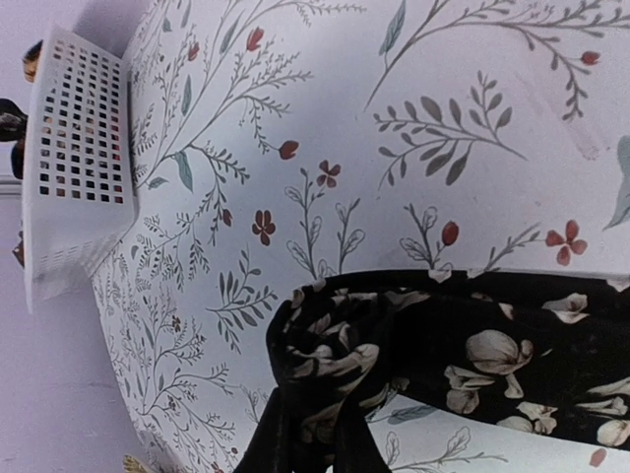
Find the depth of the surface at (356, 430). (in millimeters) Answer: 67 mm
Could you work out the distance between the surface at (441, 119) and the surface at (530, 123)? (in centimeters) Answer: 3.0 cm
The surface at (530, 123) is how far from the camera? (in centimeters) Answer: 8.5 cm
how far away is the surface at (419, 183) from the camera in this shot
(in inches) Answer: 4.4 in
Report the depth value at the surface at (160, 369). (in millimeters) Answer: 264 mm
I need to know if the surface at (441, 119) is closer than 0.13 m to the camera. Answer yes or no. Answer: yes
